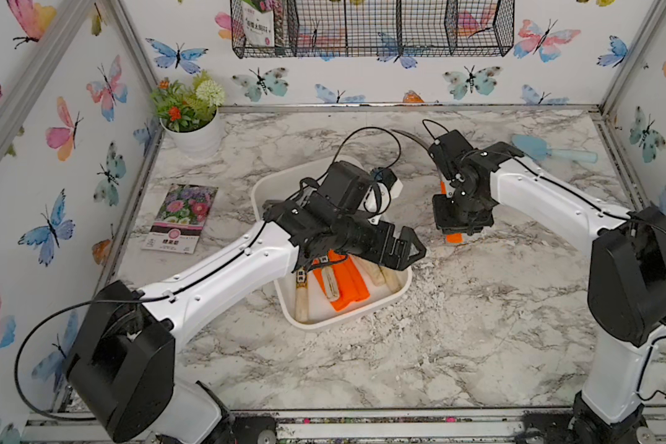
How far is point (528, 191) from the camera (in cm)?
60.1
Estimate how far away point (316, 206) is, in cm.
64.3
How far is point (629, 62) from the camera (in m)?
1.135
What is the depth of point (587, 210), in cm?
54.5
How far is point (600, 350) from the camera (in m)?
0.596
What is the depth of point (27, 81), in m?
0.727
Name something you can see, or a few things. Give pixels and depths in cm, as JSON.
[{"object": "potted artificial flower plant", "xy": [189, 117], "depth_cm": 102.2}, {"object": "teal plastic garden trowel", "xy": [538, 148], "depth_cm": 114.9}]
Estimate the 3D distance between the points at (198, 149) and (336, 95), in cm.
38.4
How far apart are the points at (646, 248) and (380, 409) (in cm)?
50.8
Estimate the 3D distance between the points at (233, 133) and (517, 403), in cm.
85.5
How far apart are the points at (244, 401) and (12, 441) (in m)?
0.364
